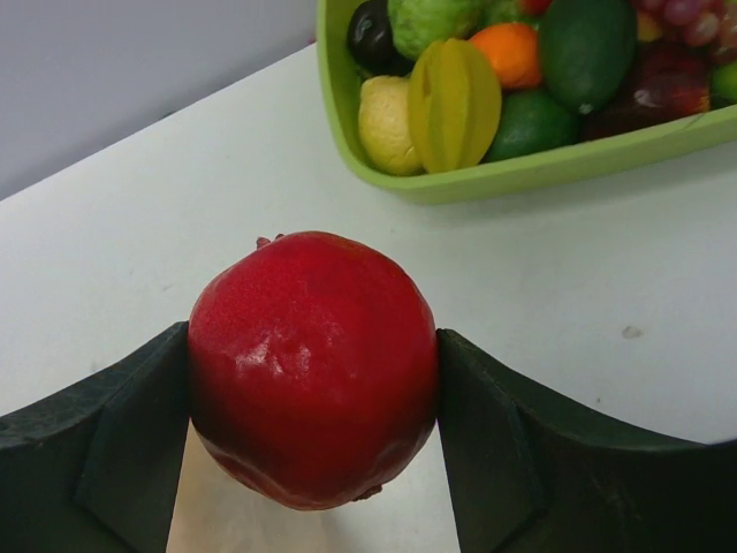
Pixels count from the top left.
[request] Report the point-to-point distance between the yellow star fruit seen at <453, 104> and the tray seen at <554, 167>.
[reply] approx. 79mm
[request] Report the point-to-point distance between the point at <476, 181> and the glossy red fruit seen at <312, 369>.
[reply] approx. 266mm
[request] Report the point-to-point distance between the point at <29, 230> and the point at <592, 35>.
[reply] approx. 580mm
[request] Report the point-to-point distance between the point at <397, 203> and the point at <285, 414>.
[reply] approx. 341mm
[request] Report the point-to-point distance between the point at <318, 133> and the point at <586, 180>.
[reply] approx. 240mm
